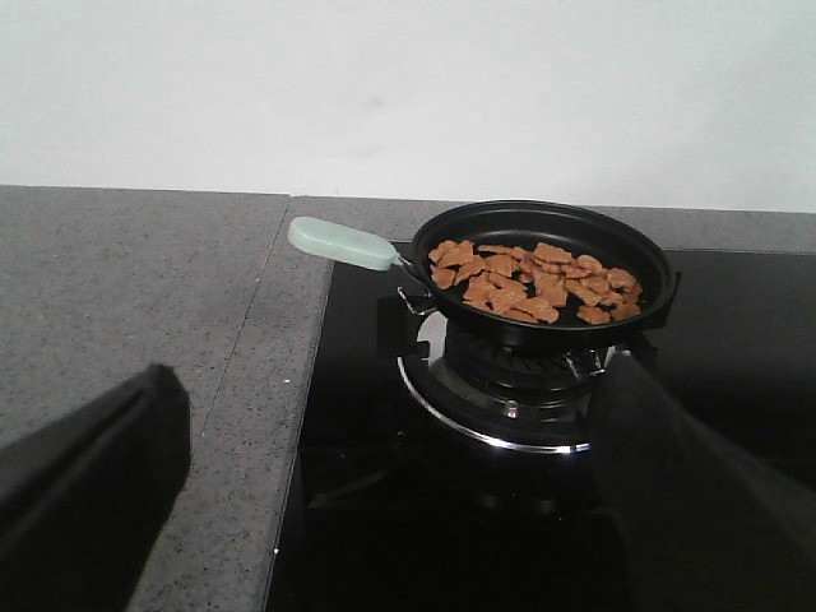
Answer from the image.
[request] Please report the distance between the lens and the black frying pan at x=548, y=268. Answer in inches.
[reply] 16.1 inches
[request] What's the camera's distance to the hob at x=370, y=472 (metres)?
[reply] 0.359 metres
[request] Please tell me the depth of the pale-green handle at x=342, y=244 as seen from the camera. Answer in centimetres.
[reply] 35.9 centimetres
